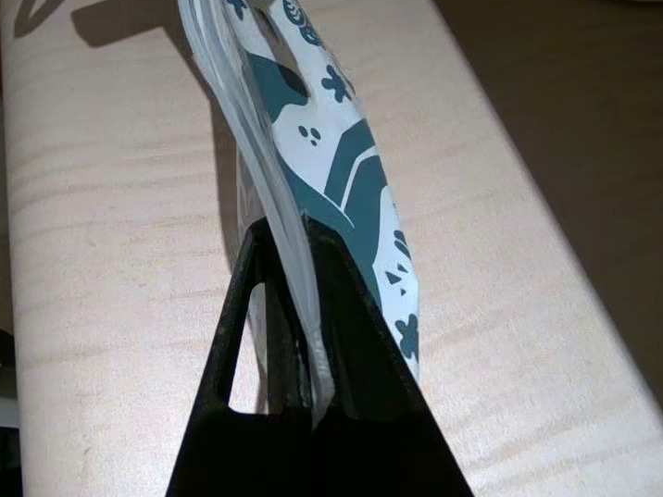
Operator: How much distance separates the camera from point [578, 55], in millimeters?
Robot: 289
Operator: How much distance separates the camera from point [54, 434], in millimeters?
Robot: 197
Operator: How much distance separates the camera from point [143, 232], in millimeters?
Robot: 233
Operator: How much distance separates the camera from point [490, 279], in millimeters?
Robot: 234
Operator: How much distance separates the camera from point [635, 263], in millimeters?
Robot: 240
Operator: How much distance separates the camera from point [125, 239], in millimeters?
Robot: 231
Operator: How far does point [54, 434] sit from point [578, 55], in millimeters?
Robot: 274
